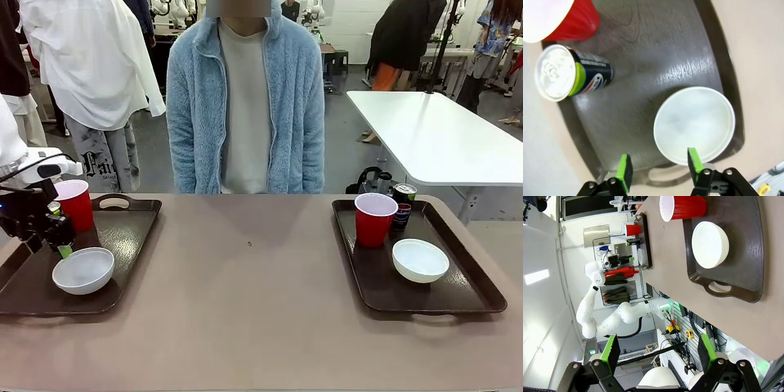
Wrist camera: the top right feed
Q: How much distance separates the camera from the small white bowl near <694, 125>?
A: 23.1 centimeters.
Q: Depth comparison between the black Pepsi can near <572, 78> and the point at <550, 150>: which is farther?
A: the point at <550, 150>
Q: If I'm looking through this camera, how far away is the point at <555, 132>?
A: I'd say 23.8 centimeters.
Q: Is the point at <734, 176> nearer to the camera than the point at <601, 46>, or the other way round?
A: The point at <734, 176>, it seems.
